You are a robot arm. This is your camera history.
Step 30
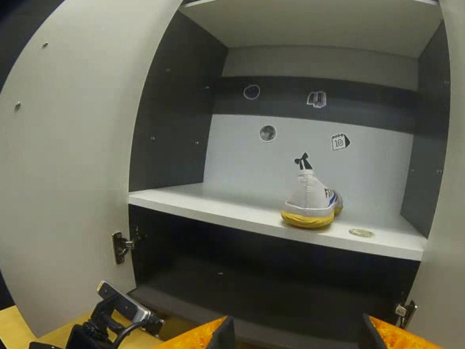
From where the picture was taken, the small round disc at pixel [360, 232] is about 28.6 centimetres away.
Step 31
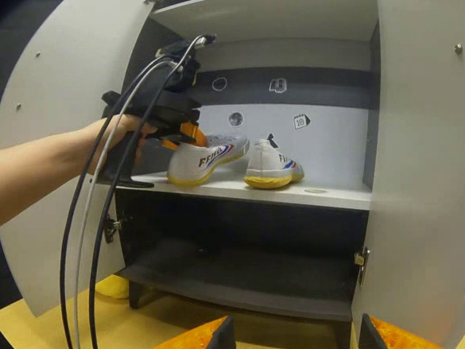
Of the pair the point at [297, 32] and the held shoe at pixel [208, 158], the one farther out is the point at [297, 32].
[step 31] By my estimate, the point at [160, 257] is 51.2 centimetres from the camera.
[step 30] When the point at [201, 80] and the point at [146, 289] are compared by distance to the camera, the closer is the point at [146, 289].
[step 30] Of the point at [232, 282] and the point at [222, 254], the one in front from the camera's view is the point at [232, 282].
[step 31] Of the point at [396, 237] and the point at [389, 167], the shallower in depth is the point at [396, 237].
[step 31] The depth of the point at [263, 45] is 60.6 centimetres.
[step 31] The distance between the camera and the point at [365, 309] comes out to 22.4 centimetres.
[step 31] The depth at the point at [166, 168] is 64.0 centimetres.
